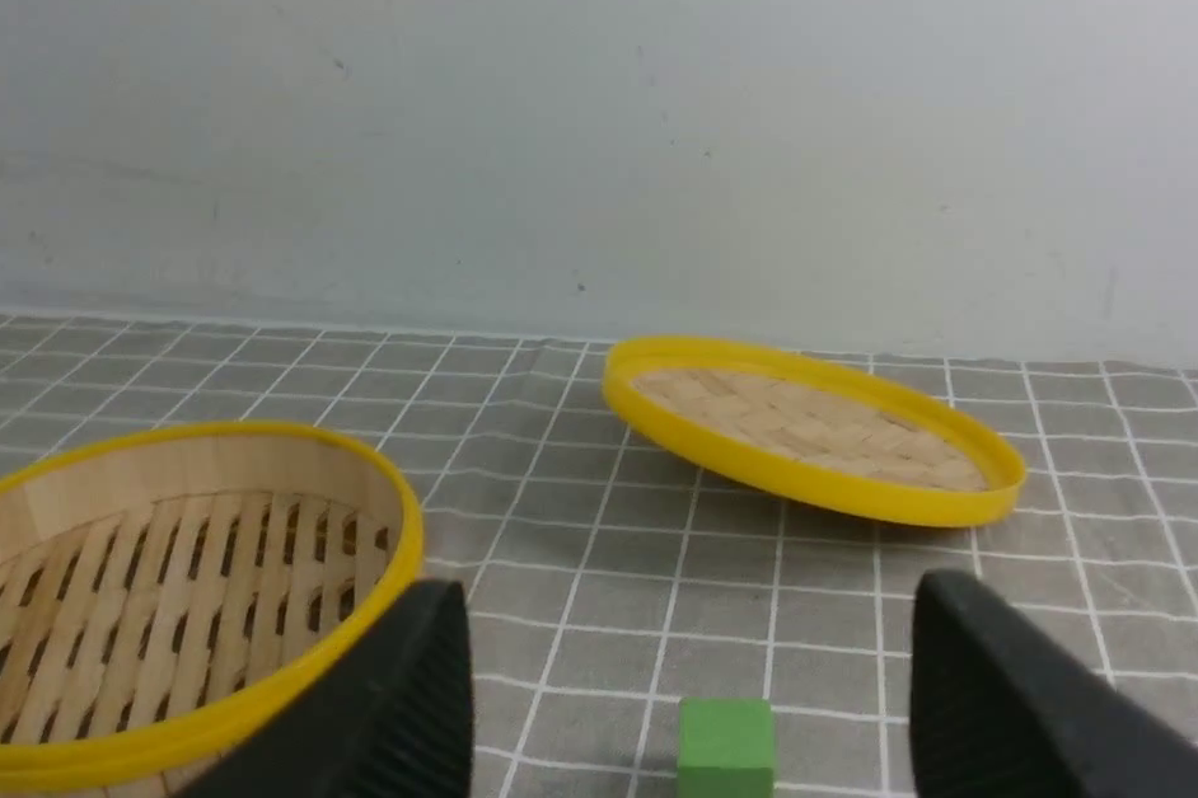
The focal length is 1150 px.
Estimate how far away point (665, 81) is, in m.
0.704
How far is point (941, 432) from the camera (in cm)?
64.9
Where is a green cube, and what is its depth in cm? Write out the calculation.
Pixel: (728, 726)
Edges: (678, 748), (773, 748)
Span in pixels = 773 − 678 = 95 px
True span ≈ 3.4 cm
Distance = focal length × true span / span in pixels = 1150 × 3.4 / 95 = 41.2 cm
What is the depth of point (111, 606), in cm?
50.8
